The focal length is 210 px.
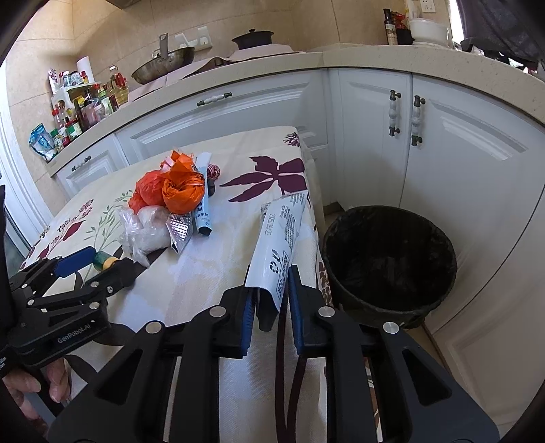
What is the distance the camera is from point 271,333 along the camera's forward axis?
0.373 ft

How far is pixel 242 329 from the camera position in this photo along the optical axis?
0.072 meters

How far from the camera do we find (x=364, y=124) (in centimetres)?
56.7

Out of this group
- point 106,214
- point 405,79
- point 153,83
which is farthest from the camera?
point 153,83

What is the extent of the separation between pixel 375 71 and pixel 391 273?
0.525 meters

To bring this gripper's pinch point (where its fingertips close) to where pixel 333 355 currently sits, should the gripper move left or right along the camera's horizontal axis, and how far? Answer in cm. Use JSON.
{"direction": "right", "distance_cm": 1.8}

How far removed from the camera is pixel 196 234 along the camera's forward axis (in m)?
0.200

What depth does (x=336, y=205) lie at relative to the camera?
1033mm

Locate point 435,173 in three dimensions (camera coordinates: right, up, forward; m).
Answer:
(0.365, 0.104, 0.361)

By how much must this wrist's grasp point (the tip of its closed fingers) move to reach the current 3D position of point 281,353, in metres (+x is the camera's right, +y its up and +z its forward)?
(0.004, -0.040, -0.026)

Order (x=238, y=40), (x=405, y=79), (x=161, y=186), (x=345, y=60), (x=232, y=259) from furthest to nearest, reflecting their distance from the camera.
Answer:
(x=238, y=40)
(x=345, y=60)
(x=405, y=79)
(x=161, y=186)
(x=232, y=259)

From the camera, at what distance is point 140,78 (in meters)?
0.640

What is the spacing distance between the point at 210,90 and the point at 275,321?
0.708 m

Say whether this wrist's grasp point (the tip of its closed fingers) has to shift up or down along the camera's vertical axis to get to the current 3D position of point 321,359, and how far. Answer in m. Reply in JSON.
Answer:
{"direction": "down", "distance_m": 0.042}

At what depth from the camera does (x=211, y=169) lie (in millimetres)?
264

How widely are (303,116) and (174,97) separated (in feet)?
1.547

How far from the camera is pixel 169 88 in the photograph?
0.527 metres

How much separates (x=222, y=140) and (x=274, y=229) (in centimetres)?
36.6

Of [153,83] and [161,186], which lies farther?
[153,83]

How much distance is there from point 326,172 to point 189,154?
0.657 meters

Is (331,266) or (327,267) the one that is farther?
(331,266)

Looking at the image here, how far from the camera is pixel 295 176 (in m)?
0.248

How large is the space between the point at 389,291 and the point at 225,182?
1.424ft

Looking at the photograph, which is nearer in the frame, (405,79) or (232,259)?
(232,259)

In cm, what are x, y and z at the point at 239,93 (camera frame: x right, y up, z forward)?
(-11.6, 42.8, 61.7)

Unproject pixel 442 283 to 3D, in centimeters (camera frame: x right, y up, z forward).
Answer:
(32.4, -12.2, 29.2)

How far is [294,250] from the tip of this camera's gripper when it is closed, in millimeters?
38
